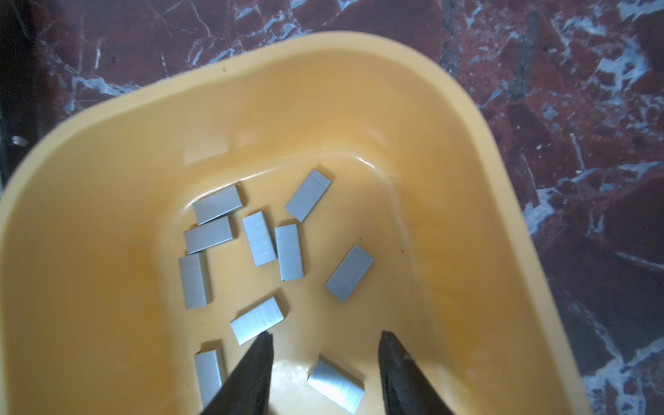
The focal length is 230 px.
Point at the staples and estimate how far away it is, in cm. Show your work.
Position in the image: (288, 251)
Endpoints: (285, 226), (292, 279)
Size in pixels = sqrt((292 - 285)**2 + (279 - 226)**2) = 53 px
Actual size ~ 2.7 cm
Depth = focal length * actual size / size in pixels = 230 * 2.7 / 53 = 11.7 cm
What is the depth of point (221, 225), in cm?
13.0
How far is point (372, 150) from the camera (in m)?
0.130
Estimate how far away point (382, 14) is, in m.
0.145
